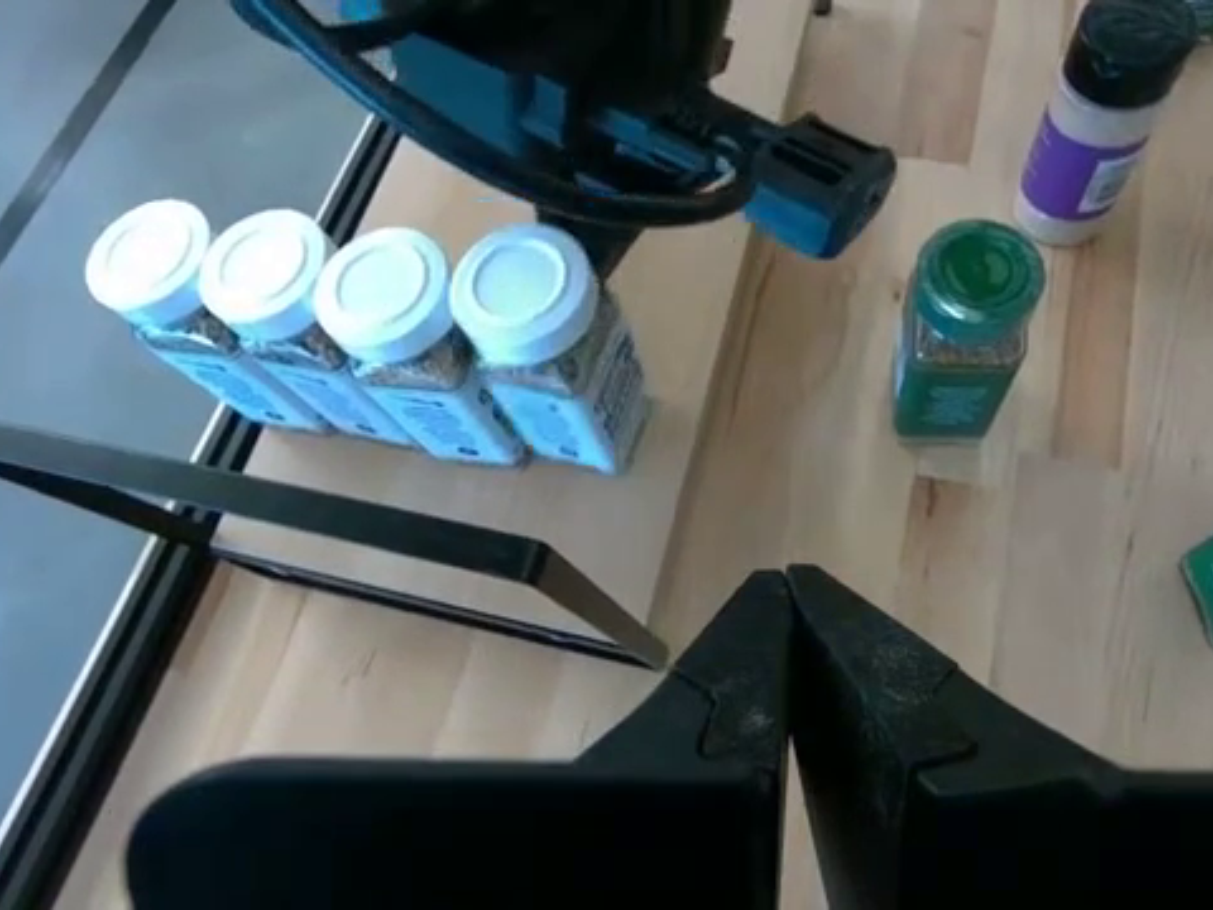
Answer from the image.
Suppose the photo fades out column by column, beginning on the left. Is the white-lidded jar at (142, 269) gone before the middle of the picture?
Yes.
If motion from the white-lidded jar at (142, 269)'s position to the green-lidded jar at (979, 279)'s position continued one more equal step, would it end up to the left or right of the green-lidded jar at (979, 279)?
Right.
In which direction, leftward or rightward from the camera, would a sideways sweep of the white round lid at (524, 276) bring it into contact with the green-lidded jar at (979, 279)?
Rightward.
